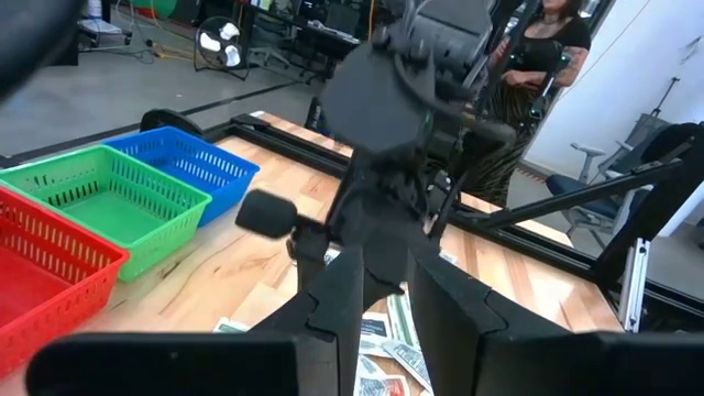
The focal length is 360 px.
depth order the spot at 623,329 vs the spot at 89,264 - farther: the spot at 623,329
depth order the spot at 22,308 vs the spot at 367,320 - farther: the spot at 367,320
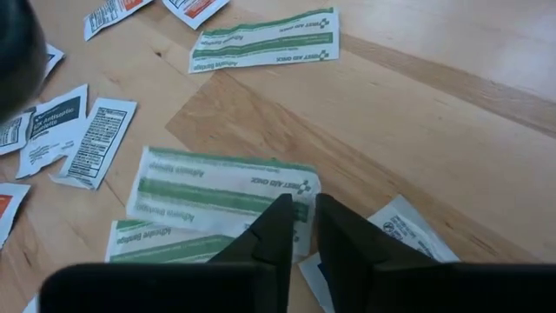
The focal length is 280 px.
depth order the spot at 123,179 vs the spot at 218,203 - farther: the spot at 123,179
depth order the spot at 20,275 vs the spot at 321,281 - farther: the spot at 20,275
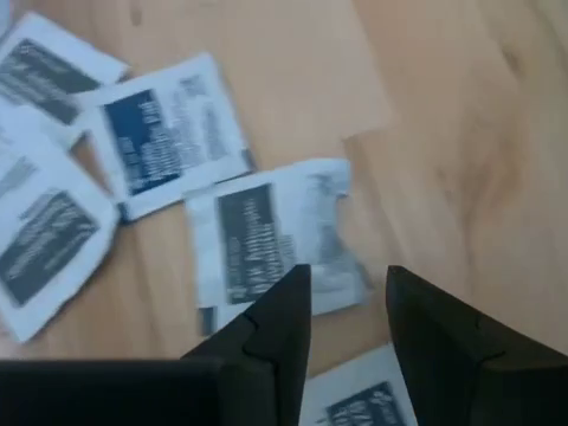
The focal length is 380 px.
depth order the spot at 105,265 vs the spot at 11,21 - farther: the spot at 11,21
